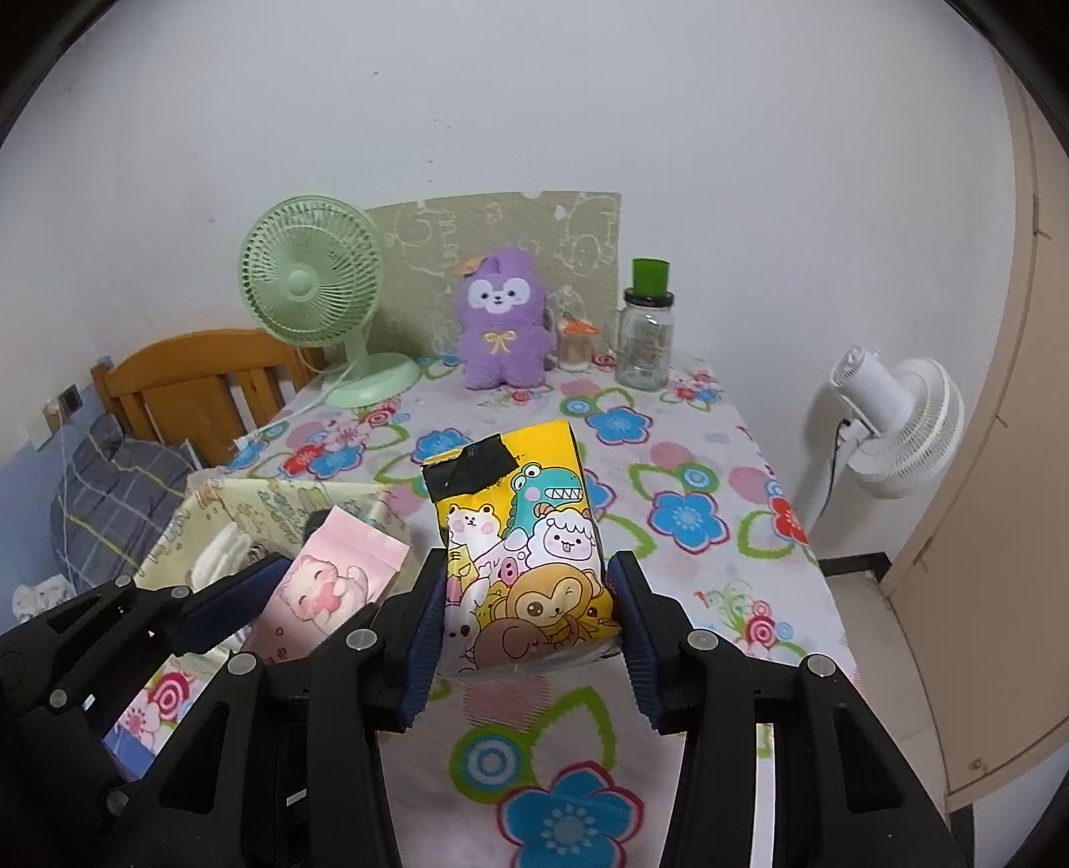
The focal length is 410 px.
1. How far away from the viewer does the pink pack near 321,588 sit? Report lengths in inches.
5
2. Does the yellow tissue pack near 522,535 measure less than 1in from side to side? True or false?
False
3. Estimate depth: the yellow tissue pack near 522,535. Report lengths in inches.
4
